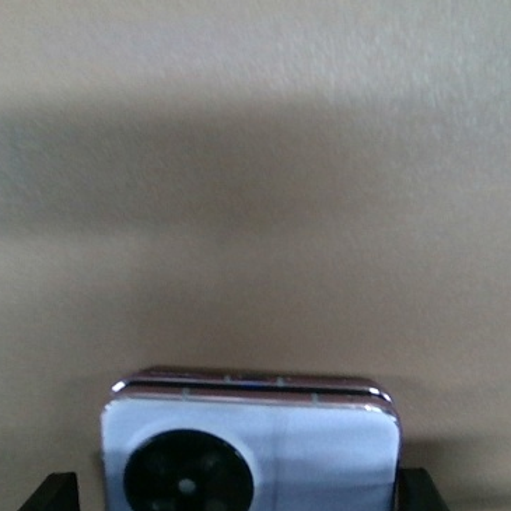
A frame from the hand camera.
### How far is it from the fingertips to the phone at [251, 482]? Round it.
About 1 inch.

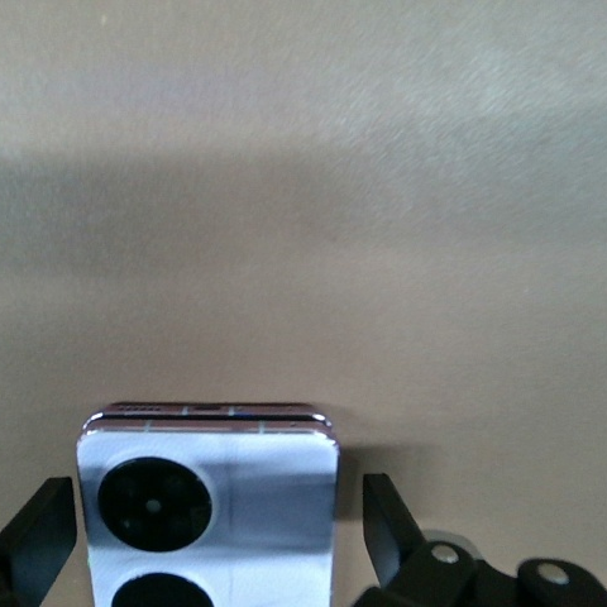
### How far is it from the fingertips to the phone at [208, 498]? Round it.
About 1 inch.

